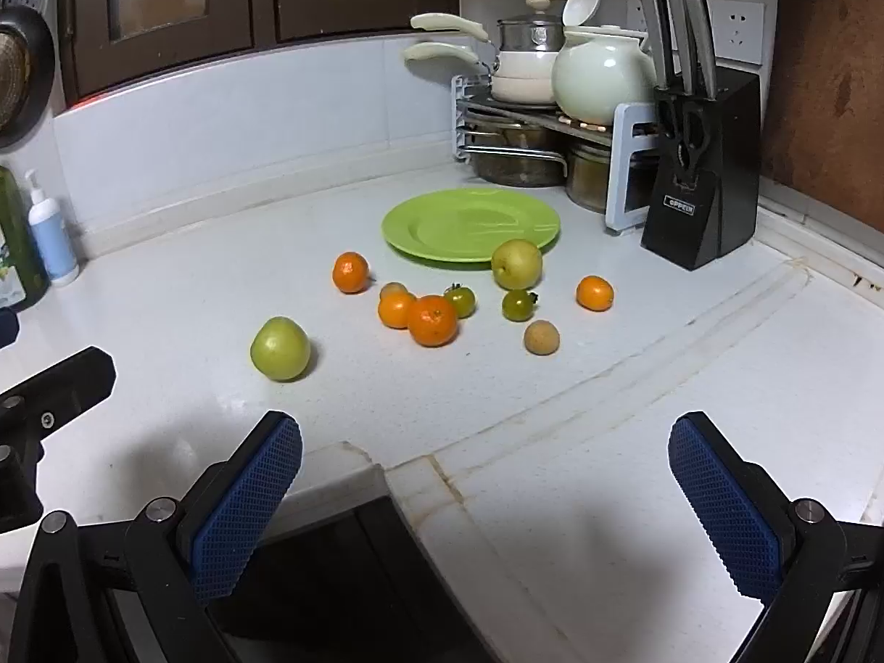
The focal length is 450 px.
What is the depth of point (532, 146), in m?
0.679
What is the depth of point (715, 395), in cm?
31.6
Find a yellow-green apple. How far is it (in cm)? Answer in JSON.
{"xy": [518, 263], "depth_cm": 42.9}
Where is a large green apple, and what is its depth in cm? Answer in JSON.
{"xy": [281, 348], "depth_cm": 31.8}
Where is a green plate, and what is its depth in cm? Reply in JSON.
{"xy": [451, 225], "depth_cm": 58.6}
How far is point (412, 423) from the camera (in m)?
0.303
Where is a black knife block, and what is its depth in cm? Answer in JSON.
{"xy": [701, 199], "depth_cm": 45.3}
